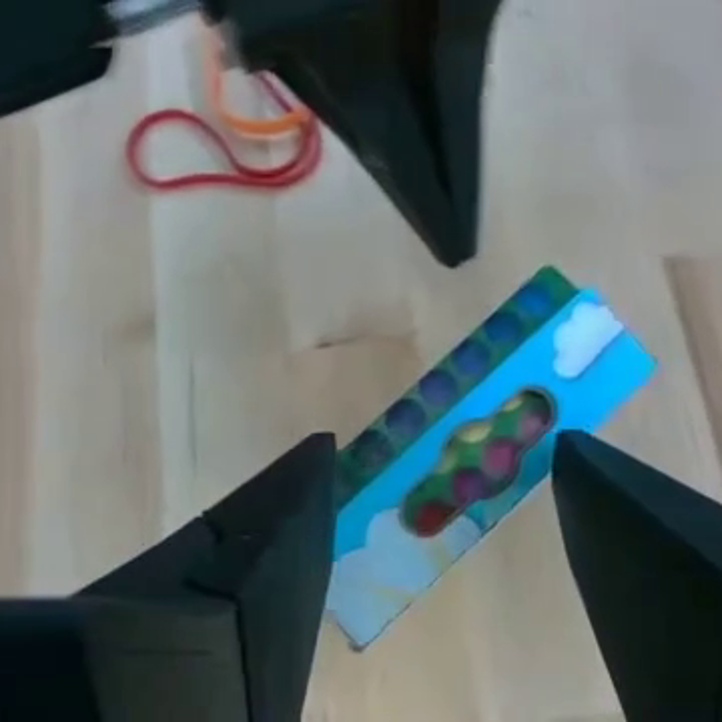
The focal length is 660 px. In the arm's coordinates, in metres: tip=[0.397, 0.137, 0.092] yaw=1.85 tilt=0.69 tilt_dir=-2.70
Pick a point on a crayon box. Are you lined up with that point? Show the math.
Crayon box: at (486, 452)
Spot straight below the gripper: (462, 477)
Error right in the picture ≈ 0.005 m
Error up in the picture ≈ 0.005 m
Picture right, in the arm's axes = (cos(yaw), sin(yaw)) = (cos(1.85), sin(1.85)) = (-0.276, 0.961)
Picture up, in the arm's axes = (-sin(yaw), cos(yaw)) = (-0.961, -0.276)
Move = error right × picture right + error up × picture up = 0.005 × (-0.276, 0.961) + 0.005 × (-0.961, -0.276) = (-0.006, 0.003) m
Target = tip + move = (0.397, 0.137) + (-0.006, 0.003) = (0.391, 0.140) m
Distance to move = √((-0.006)² + 0.003²) = 0.007 m
Lined up (within 0.02 m)? 0.007 < 0.02, so yes
